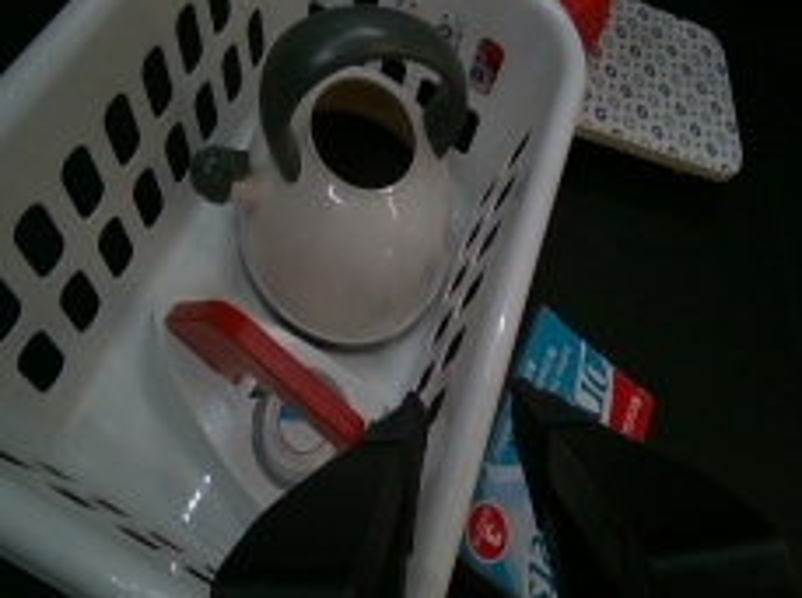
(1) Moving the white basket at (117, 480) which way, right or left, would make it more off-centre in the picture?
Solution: Left.
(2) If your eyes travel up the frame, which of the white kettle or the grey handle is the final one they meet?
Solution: The grey handle.
